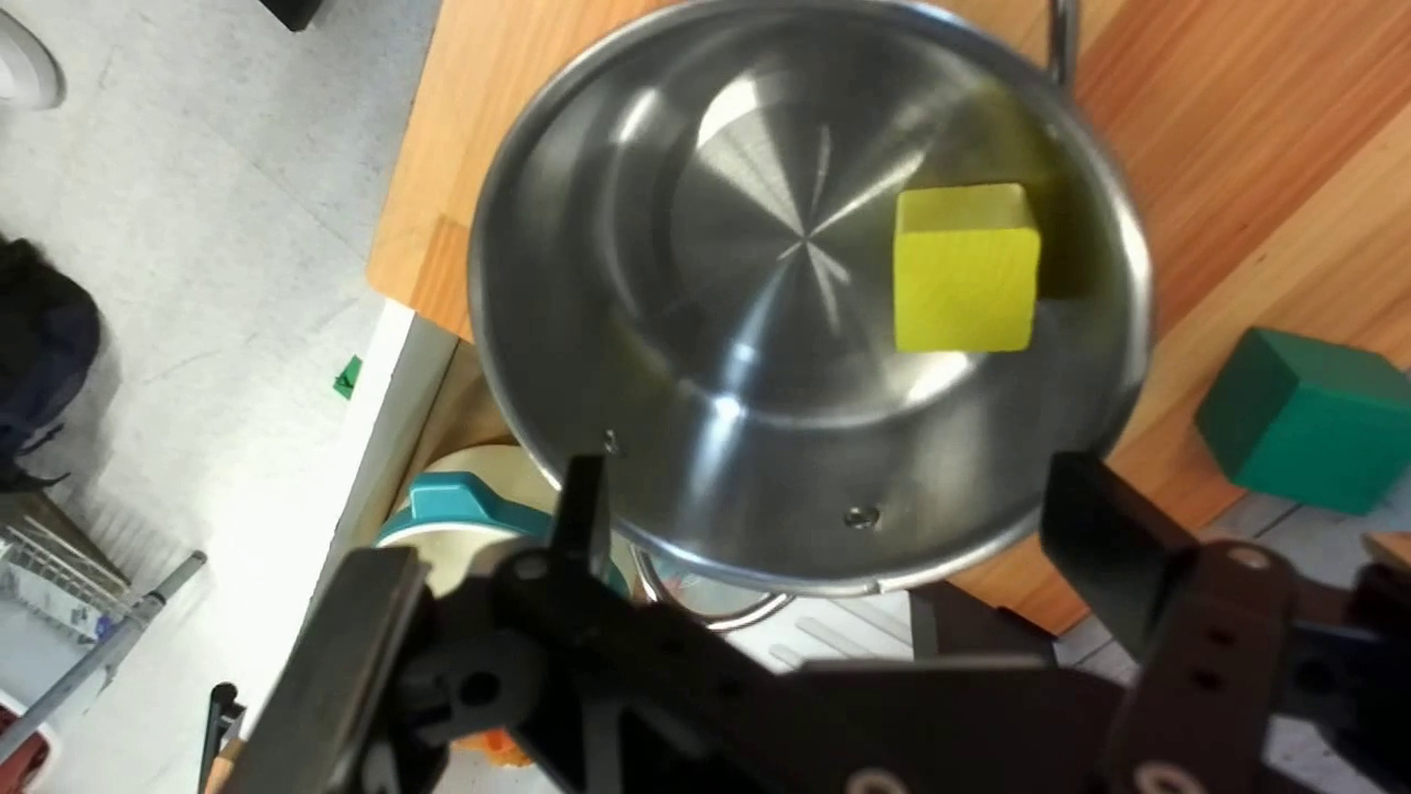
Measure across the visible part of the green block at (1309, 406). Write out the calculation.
Physical size ≈ 4.2 cm
Edges: (1289, 497), (1325, 342)
Apparent size = sqrt((1325 - 1289)^2 + (497 - 342)^2) = 159 px
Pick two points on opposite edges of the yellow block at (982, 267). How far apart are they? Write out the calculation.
Physical size ≈ 2.7 cm
Edges: (894, 267), (1036, 267)
Apparent size = 1036 - 894 = 142 px
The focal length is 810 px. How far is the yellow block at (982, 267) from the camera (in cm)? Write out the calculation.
Depth = focal length * physical size / apparent size = 810 * 2.7 / 142 = 15.4 cm
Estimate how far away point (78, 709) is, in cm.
169.7
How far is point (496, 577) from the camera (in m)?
0.11
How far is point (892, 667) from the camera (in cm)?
9.6
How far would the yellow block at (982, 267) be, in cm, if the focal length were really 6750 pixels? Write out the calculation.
Depth = focal length * physical size / apparent size = 6750 * 2.7 / 142 = 128.3 cm
